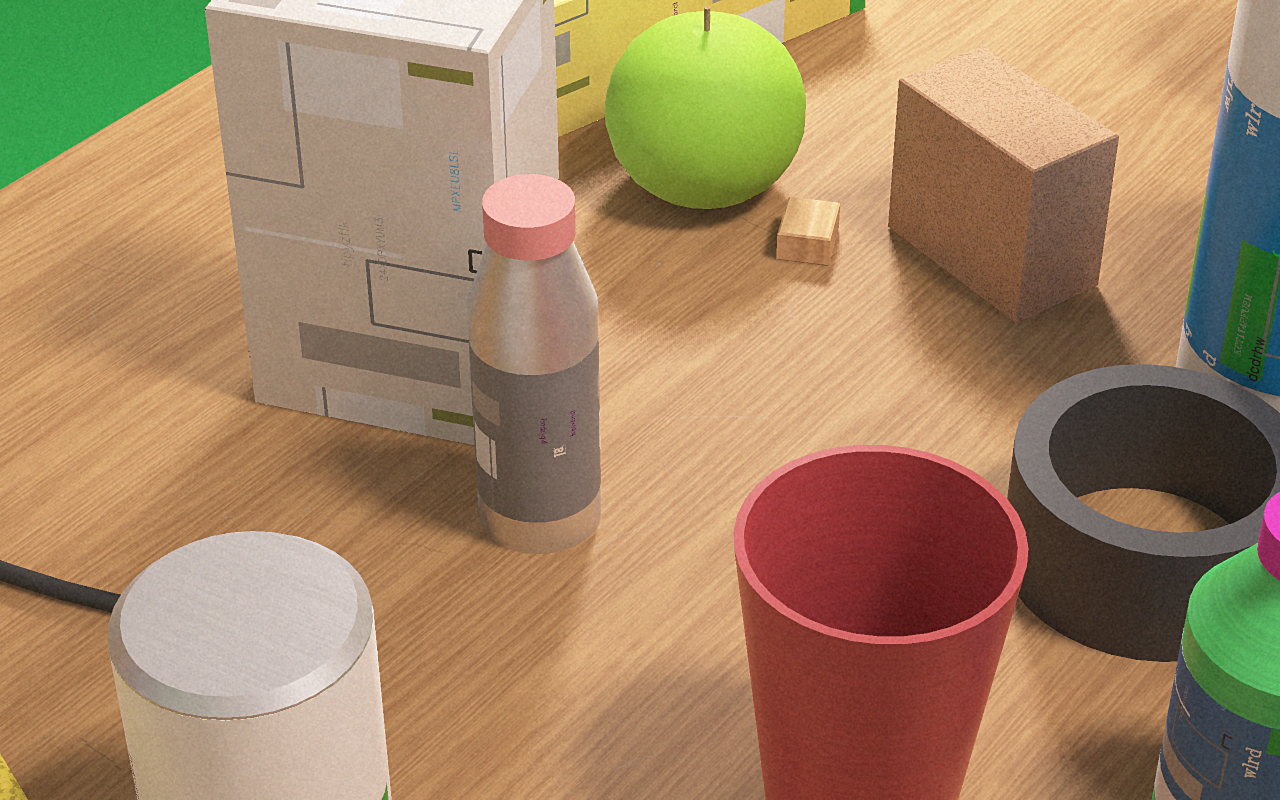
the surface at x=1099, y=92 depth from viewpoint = 43.9 inches
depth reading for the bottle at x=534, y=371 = 32.8 inches
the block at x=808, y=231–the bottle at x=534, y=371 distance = 8.4 inches
